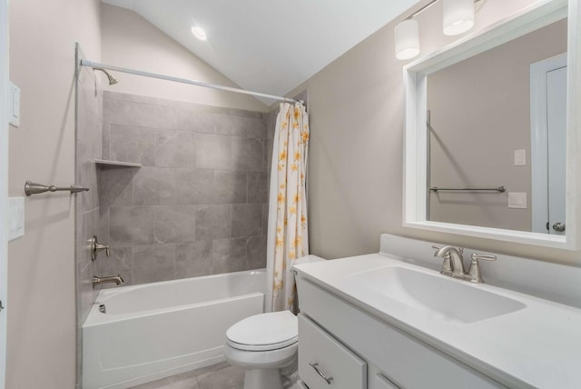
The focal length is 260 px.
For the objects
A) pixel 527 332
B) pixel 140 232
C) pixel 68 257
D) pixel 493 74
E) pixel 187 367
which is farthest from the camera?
pixel 140 232

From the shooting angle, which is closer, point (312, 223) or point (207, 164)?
point (312, 223)

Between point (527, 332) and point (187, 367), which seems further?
point (187, 367)

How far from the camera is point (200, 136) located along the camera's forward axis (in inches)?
101

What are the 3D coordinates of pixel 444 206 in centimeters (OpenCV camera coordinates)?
(74, 6, 124)

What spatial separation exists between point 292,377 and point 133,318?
3.68 feet

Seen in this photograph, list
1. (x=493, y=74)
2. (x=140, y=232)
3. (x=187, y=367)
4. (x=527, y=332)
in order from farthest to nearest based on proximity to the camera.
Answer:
(x=140, y=232) > (x=187, y=367) > (x=493, y=74) > (x=527, y=332)

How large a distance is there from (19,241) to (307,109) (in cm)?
190

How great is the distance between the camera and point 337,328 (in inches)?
35.9

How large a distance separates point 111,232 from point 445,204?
2.51m

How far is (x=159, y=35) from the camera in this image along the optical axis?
2459 mm

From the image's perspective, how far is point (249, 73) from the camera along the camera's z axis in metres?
2.47

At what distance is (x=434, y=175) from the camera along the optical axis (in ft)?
4.23

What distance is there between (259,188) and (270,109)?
885 millimetres

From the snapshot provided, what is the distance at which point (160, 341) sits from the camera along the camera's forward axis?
1812mm

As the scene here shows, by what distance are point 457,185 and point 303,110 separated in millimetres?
1309

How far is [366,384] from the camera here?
79 cm

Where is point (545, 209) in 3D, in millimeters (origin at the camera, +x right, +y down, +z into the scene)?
(885, 52, 903)

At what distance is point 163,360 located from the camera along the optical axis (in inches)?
71.7

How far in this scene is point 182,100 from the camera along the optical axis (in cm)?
250

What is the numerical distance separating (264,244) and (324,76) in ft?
5.98

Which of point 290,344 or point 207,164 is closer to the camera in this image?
point 290,344

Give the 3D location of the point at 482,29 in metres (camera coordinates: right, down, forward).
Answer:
(0.75, -0.65, 1.02)
